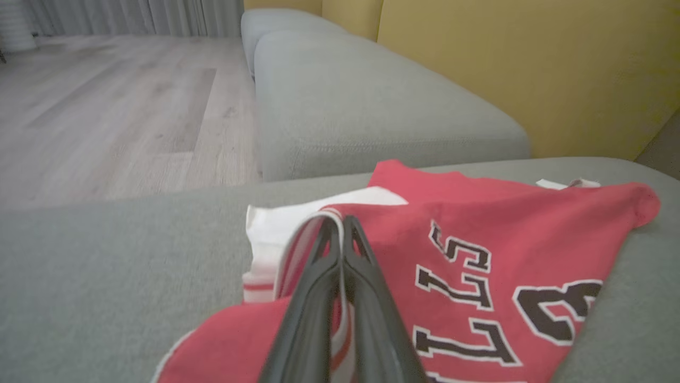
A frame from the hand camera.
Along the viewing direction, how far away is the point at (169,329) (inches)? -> 5.5 inches
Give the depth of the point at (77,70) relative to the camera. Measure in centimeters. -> 158.2 centimeters
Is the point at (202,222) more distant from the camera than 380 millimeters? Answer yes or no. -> no
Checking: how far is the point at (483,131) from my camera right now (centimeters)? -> 50.8 centimeters
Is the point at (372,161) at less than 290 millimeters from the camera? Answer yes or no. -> no
